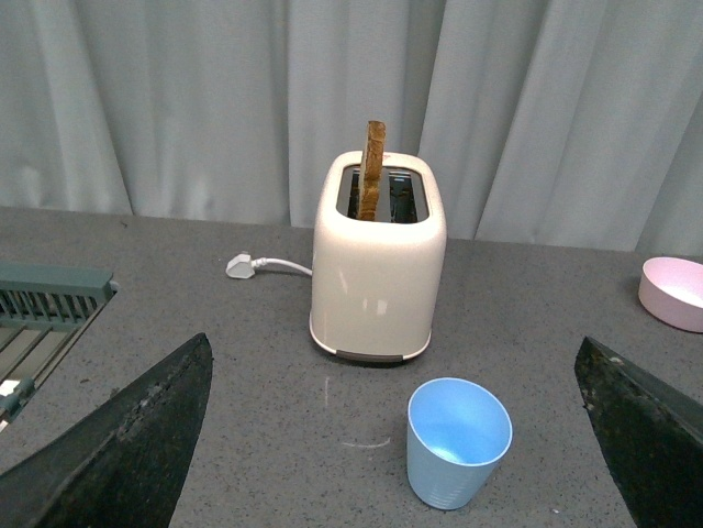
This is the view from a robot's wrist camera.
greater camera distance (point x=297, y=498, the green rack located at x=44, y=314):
the green rack located at x=44, y=314
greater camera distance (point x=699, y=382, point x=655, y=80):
point x=655, y=80
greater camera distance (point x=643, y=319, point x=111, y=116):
point x=111, y=116
